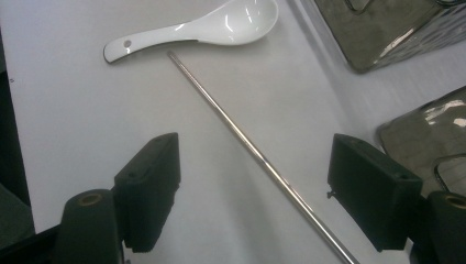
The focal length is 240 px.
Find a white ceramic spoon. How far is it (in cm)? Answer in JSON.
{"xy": [240, 22], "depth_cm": 18.8}
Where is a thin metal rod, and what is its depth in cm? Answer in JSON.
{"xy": [304, 208], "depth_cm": 16.5}
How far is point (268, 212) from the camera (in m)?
0.162
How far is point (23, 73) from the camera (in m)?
0.169
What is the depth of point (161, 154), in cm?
8.1
